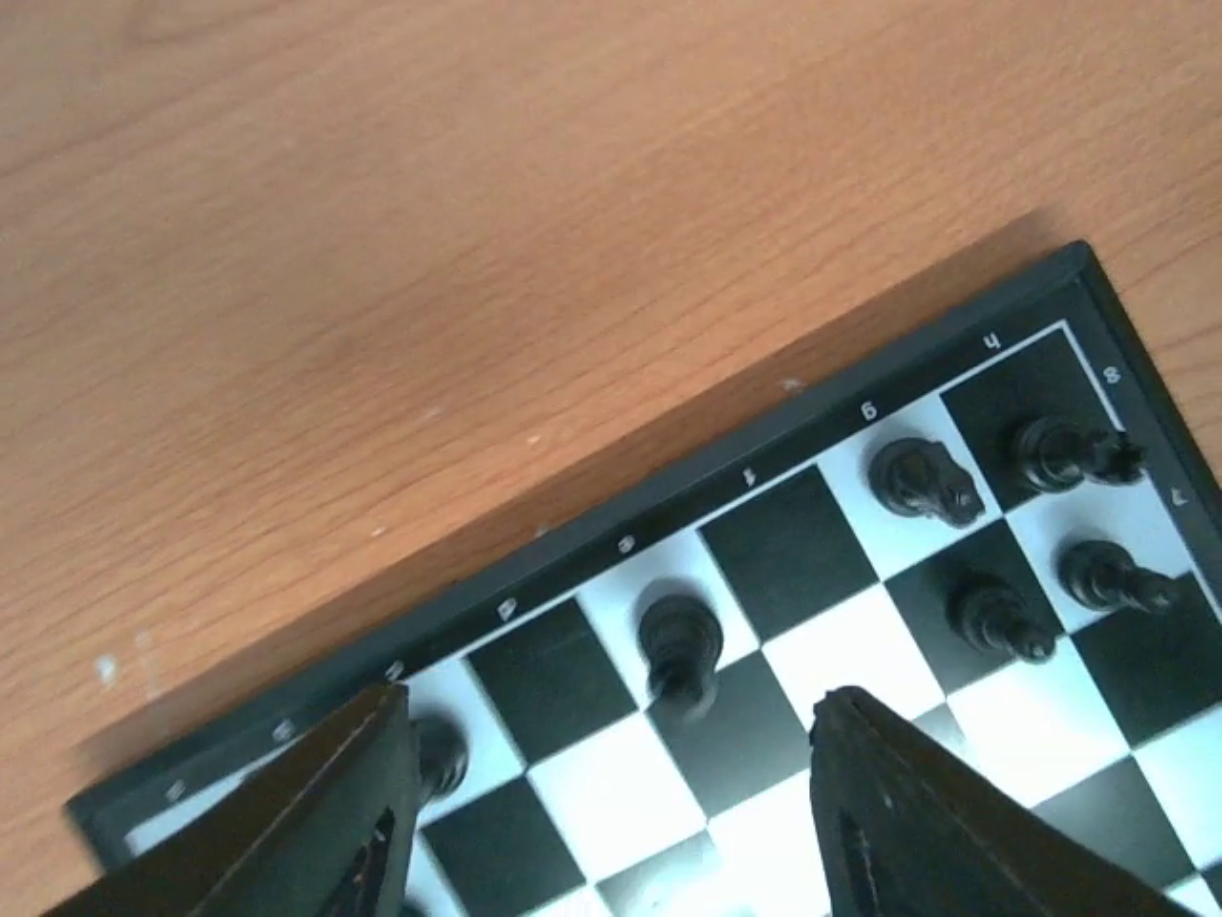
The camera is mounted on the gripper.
How far from the camera would you say the small black pawn @ (1100, 574) is in cm? Tell me briefly.
Looks like 16.1 cm.
3.1 cm of clearance, enough for the small black pawn @ (1100, 574)? Yes or no?
yes
